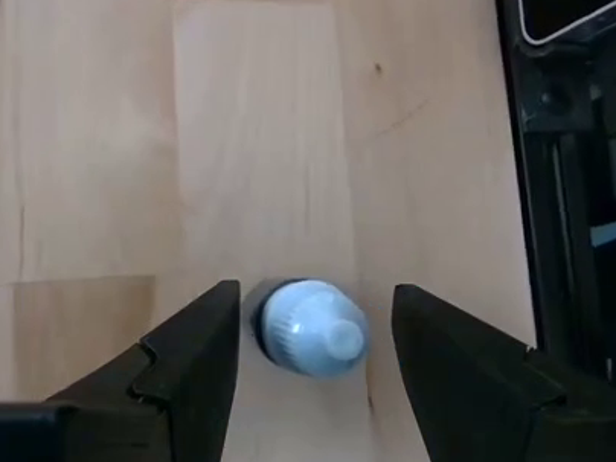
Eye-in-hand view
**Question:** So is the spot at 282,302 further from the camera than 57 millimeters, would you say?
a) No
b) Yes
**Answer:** b

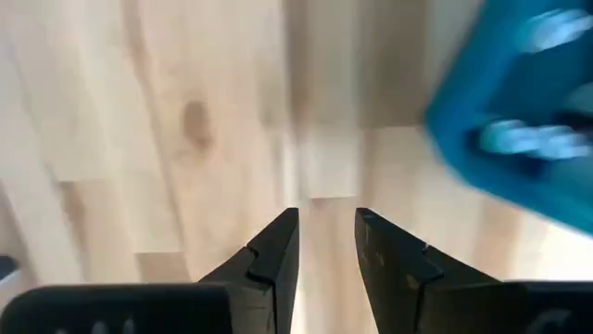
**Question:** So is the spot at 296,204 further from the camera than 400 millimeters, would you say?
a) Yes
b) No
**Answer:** b

